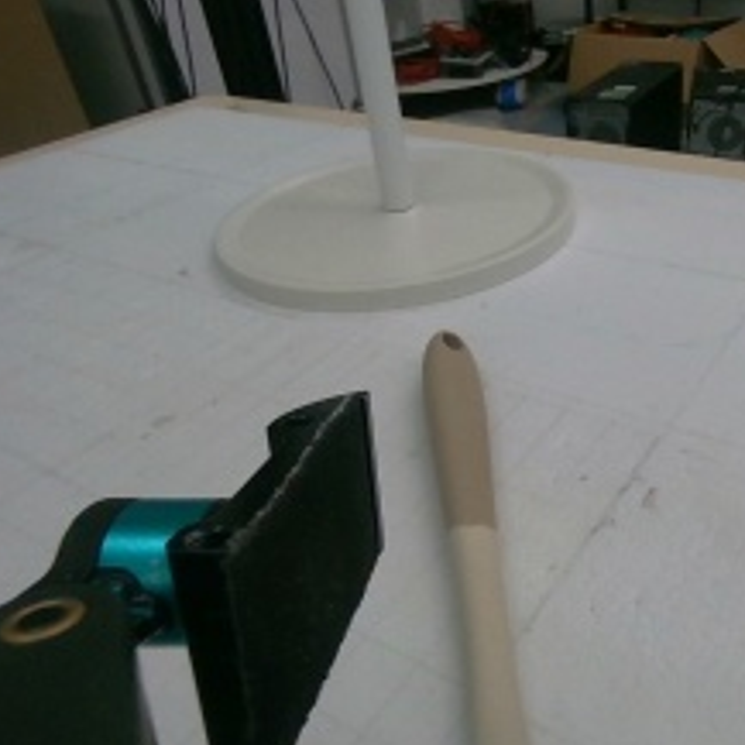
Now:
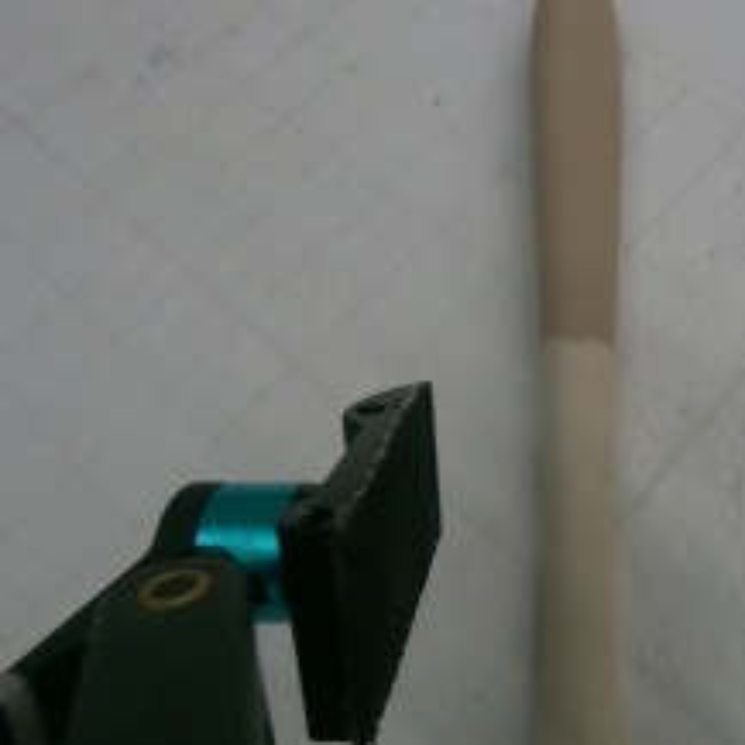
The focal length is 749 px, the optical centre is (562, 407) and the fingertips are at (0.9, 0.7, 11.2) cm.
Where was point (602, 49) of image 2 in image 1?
[468, 380]
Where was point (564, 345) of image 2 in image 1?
[462, 529]
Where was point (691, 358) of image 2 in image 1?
[550, 538]
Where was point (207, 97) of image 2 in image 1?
[196, 440]
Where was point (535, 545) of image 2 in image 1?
[459, 666]
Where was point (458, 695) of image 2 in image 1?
out of view
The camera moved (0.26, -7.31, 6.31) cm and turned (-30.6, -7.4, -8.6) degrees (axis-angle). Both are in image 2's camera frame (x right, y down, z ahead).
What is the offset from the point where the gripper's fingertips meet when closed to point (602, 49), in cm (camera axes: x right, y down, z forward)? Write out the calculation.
Same point in image 1: (468, 380)
Lens distortion: small
Without the rotation = (468, 380) rotated by (30.6, 7.4, 8.6) degrees = (599, -80)
Shift in y = -80 - 49 = -129 px
Pixels from centre = -80 - 407 = -487 px
Depth = (focal length × move down - pixels from centre × move ahead) / shift = (749 × (-7.31) - (-487) × 6.31) / (-129) = (-5475.19 - (-3072.97)) / (-129) = -2402.22 / (-129) = 18.6 cm
Right of the camera = (x - centre x) × depth / focal length = (602 - 562) × 18.6 / 749 = 1.0 cm
Down from the camera = (y - centre y) × depth / focal length = (49 - 407) × 18.6 / 749 = -8.9 cm
Offset = (right, down, depth) - fingertips = (1.0, -8.9, 18.6) - (0.9, 0.7, 11.2) = (0.1, -9.6, 7.4) cm
Between the fingers? no
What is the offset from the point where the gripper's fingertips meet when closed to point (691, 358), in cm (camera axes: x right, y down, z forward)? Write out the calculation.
Same point in image 1: (550, 538)
Lens distortion: small
Without the rotation = (550, 538) rotated by (30.6, 7.4, 8.6) degrees = (662, 129)
Shift in y = 129 - 358 = -229 px
Pixels from centre = 129 - 407 = -278 px
Depth = (focal length × move down - pixels from centre × move ahead) / shift = (749 × (-7.31) - (-278) × 6.31) / (-229) = (-5475.19 - (-1754.18)) / (-229) = -3721.01 / (-229) = 16.2 cm
Right of the camera = (x - centre x) × depth / focal length = (691 - 562) × 16.2 / 749 = 2.8 cm
Down from the camera = (y - centre y) × depth / focal length = (358 - 407) × 16.2 / 749 = -1.1 cm
Offset = (right, down, depth) - fingertips = (2.8, -1.1, 16.2) - (0.9, 0.7, 11.2) = (1.9, -1.8, 5.0) cm
Between the fingers? no
